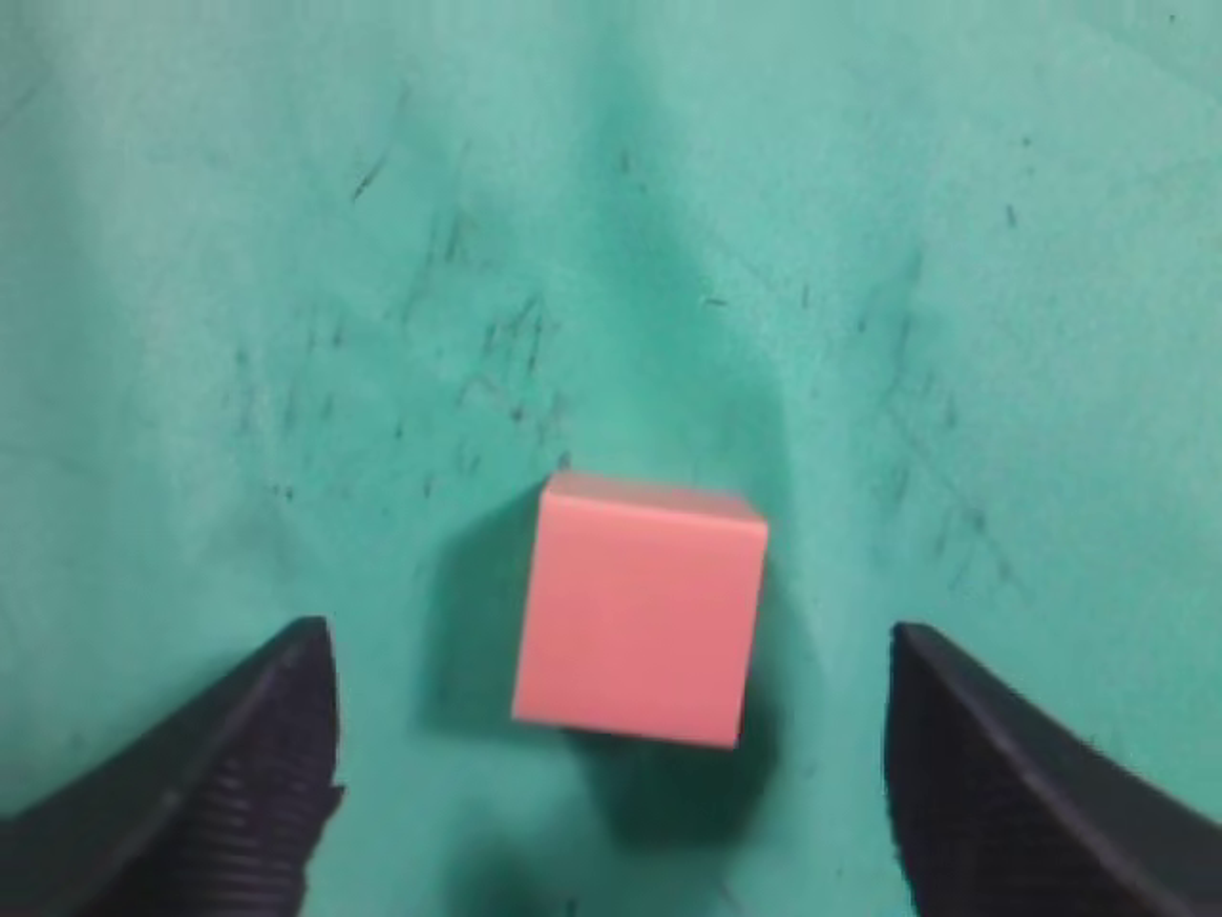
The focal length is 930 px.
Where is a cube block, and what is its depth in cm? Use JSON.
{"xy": [640, 612], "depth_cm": 12.3}
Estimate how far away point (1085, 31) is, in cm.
15.2
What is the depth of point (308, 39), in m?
0.151
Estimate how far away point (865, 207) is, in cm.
15.2
